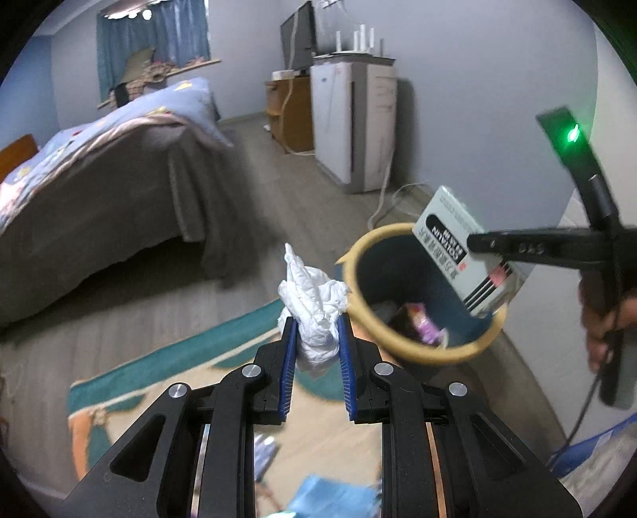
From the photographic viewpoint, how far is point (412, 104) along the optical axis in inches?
30.67

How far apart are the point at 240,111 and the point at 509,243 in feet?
10.458

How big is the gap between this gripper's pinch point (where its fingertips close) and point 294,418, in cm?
17.0

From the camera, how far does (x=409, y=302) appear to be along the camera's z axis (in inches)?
20.02

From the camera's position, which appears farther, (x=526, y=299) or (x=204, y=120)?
(x=204, y=120)

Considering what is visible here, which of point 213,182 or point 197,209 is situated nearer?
point 197,209

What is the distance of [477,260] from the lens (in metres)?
0.199

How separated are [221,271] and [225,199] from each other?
22.7 centimetres

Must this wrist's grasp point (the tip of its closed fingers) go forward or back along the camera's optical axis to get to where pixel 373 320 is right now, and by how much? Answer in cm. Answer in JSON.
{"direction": "forward", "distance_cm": 15.0}

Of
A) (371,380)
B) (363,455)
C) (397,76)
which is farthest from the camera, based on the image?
(397,76)

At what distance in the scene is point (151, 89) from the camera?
5.793 ft

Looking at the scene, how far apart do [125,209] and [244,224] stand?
0.460 meters

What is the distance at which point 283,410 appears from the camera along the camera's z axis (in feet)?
0.220

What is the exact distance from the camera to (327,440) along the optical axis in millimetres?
209

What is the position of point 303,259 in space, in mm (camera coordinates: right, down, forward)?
(-47, -11, 748)

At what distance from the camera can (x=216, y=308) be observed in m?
0.621

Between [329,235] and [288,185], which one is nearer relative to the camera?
[329,235]

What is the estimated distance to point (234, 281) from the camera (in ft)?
2.267

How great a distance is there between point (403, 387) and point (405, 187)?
1.084m

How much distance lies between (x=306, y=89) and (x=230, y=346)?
1.424 meters

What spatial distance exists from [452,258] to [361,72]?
0.807m

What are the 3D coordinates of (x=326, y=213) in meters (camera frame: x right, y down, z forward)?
(0.027, -0.190, 0.926)

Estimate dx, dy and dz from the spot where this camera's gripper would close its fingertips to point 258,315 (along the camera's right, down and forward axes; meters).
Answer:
(-0.081, 0.036, 0.188)

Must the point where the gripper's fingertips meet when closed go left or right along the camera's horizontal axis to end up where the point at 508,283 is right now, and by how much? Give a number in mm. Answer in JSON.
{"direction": "right", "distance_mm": 165}

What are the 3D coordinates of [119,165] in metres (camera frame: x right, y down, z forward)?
(-0.524, -0.257, 0.445)

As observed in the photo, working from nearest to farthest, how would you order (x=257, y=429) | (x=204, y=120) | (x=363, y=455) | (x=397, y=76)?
(x=363, y=455)
(x=257, y=429)
(x=204, y=120)
(x=397, y=76)

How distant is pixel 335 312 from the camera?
0.127 m
